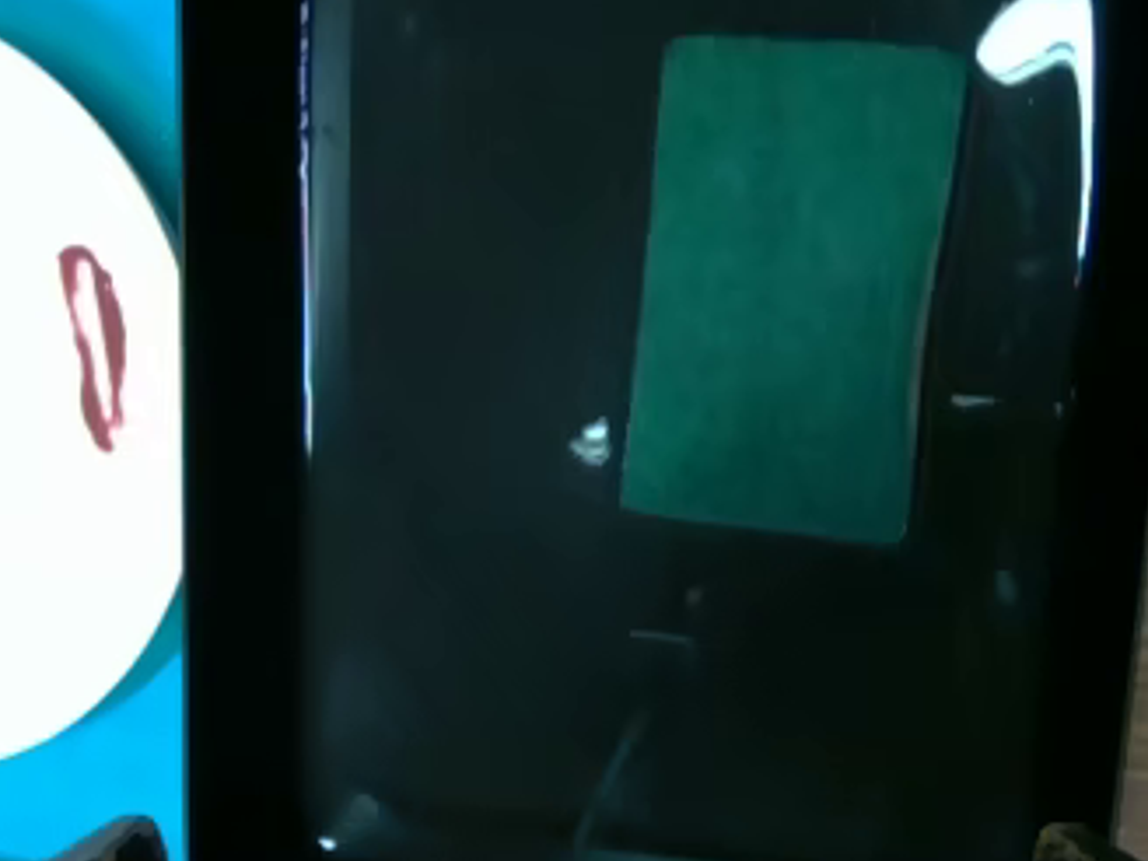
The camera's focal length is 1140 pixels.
Q1. Width across the green sponge located at (806,127), please. In cm, please.
A1. 5.2 centimetres.

Q2. distance camera the glossy black tray located at (638,768)
In cm, please.
A2. 26.1 centimetres.

Q3. I want to know how far the green sponge located at (806,127) is from the camera. In cm, please.
A3. 20.8 centimetres.

